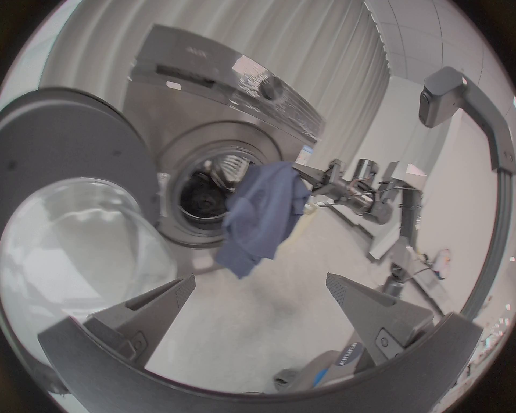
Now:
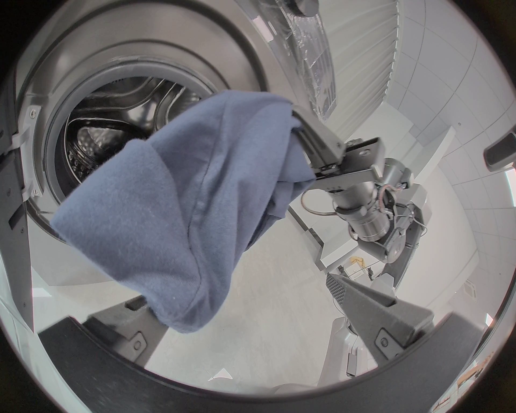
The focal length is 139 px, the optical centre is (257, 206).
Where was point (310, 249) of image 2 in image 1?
[360, 244]
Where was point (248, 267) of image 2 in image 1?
[298, 262]
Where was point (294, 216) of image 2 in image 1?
[339, 215]
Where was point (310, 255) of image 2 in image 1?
[359, 250]
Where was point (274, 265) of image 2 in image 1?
[322, 261]
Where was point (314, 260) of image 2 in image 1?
[364, 254]
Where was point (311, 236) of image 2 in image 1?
[360, 231]
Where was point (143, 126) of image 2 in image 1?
[205, 170]
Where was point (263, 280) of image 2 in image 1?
[312, 273]
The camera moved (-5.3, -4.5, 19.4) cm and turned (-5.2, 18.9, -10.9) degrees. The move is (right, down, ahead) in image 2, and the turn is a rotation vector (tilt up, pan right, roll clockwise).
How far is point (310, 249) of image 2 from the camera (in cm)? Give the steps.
Same point in image 1: (360, 244)
Lens distortion: too large to triangulate
Depth ≈ 199.4 cm
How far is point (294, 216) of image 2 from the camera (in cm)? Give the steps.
Same point in image 1: (339, 215)
Lens distortion: too large to triangulate
Depth ≈ 260.5 cm
